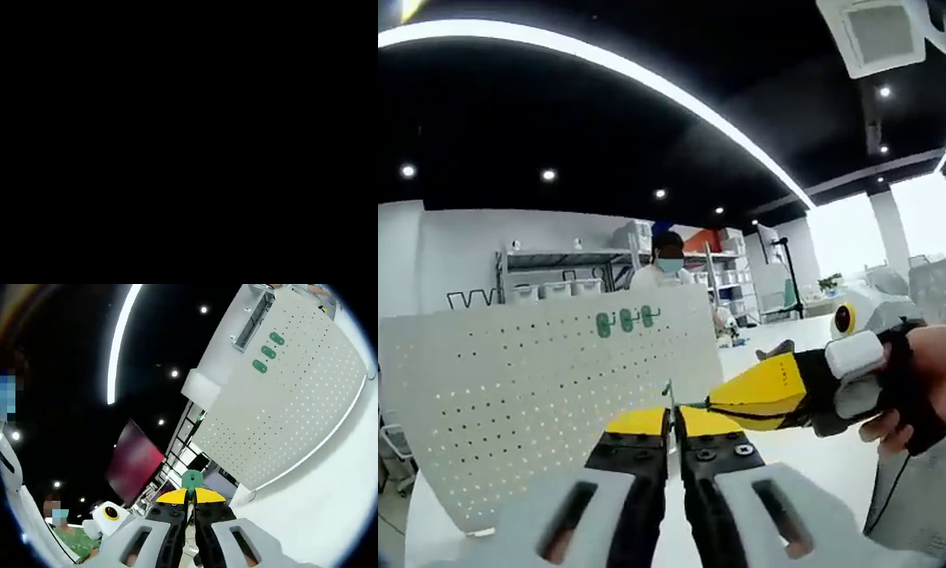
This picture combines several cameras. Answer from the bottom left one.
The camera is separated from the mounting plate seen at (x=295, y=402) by 249 mm.
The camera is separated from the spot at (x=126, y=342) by 1682 mm.
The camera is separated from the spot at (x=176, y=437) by 5121 mm.
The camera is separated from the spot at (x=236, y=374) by 326 mm.
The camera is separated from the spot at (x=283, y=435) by 303 mm.
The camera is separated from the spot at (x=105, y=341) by 1344 mm.
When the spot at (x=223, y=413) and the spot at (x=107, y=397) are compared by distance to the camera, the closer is the spot at (x=223, y=413).
